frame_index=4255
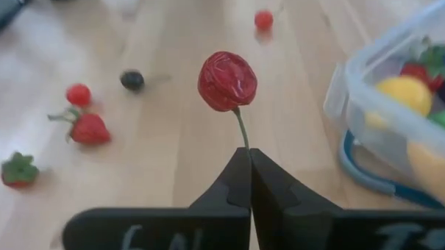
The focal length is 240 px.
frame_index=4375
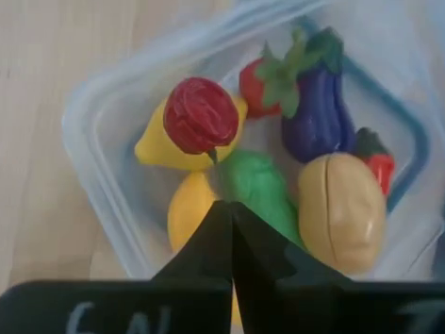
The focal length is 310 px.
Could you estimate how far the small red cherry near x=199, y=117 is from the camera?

4.0 inches

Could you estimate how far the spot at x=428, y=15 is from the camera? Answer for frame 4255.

7.6 inches

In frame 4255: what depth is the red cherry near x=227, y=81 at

4.0 inches

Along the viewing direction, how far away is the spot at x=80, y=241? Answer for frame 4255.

1.3 inches

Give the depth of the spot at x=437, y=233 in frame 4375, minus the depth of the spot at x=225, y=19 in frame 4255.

-4.6 inches

